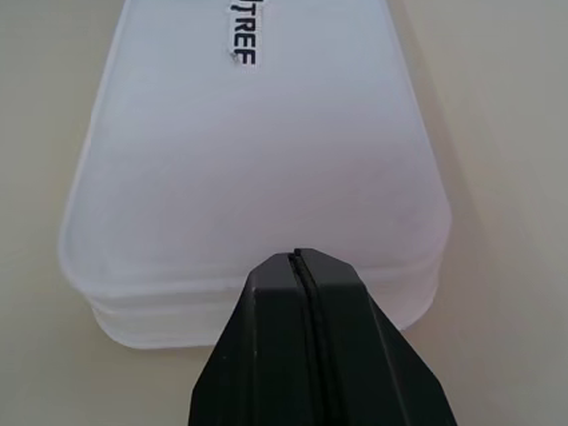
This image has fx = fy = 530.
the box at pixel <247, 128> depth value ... 117 mm.
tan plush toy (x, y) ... Tan plush toy not visible.
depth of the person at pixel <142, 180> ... Can't see any person.
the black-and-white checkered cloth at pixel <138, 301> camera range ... Black-and-white checkered cloth not found.
